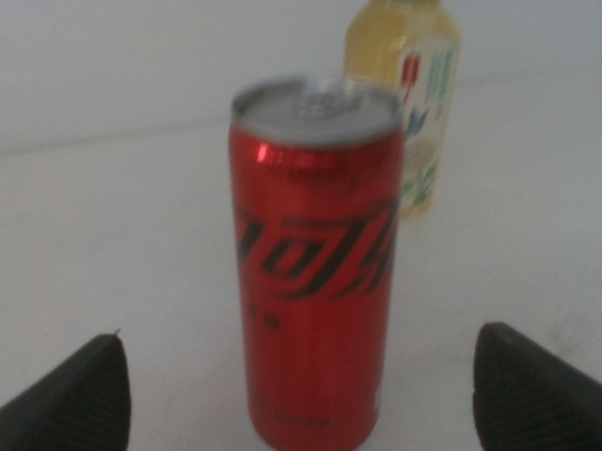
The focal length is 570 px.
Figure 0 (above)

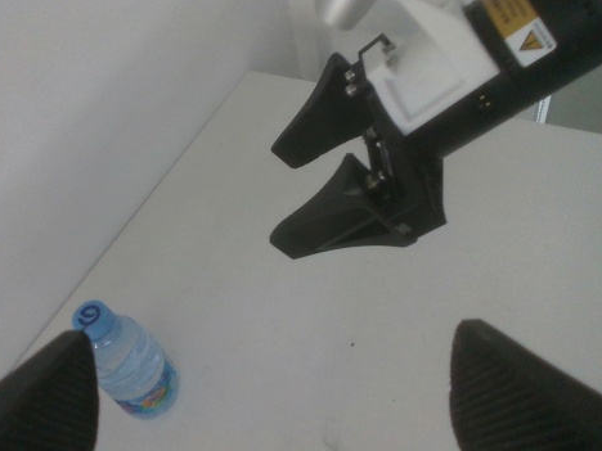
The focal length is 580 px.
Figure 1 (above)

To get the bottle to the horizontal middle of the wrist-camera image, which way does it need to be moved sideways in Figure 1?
right
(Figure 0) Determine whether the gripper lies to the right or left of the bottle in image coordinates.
left
